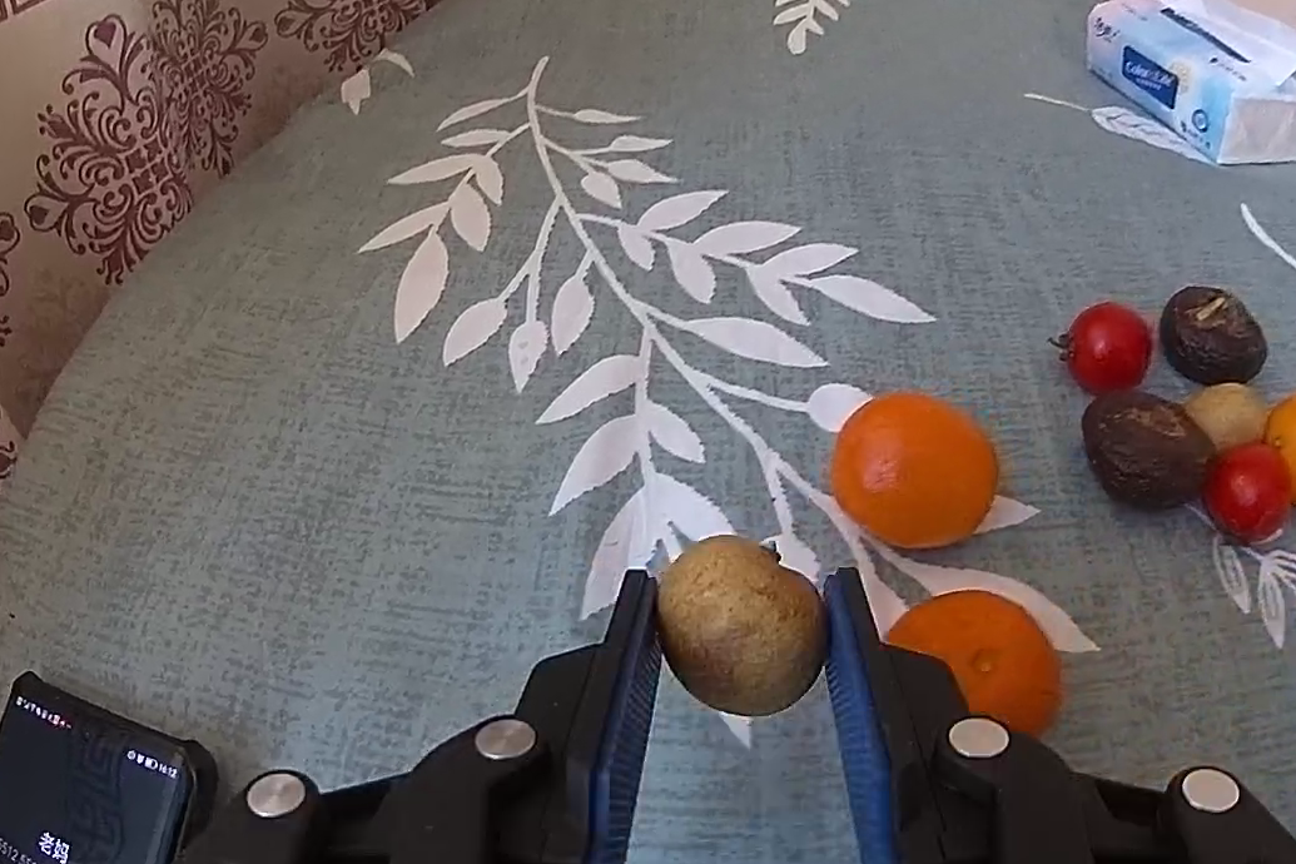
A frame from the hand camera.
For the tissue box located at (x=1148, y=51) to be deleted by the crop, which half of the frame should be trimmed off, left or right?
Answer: Right.
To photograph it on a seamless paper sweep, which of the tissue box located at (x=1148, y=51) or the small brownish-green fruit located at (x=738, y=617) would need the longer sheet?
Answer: The tissue box.
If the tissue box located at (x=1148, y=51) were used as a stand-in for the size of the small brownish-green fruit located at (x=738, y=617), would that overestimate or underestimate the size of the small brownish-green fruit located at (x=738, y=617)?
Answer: Overestimate.
